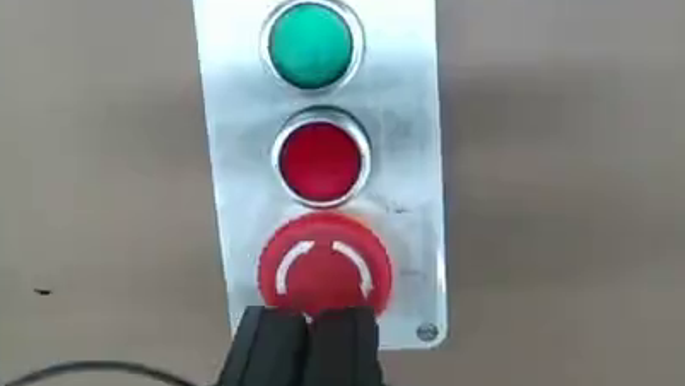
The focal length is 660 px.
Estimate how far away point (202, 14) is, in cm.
19.3
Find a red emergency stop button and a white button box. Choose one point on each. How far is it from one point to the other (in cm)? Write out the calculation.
Red emergency stop button: pixel (327, 270), depth ~ 18.6 cm
White button box: pixel (403, 58), depth ~ 19.3 cm
Offset in the image plane ~ 6.4 cm
Depth offset = 19.3 - 18.6 = 0.7 cm
Straight-line distance = sqrt(offset in the image plane**2 + depth offset**2) = sqrt(6.4**2 + 0.7**2) = 6.4 cm
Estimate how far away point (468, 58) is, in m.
0.26
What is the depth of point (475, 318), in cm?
28.4
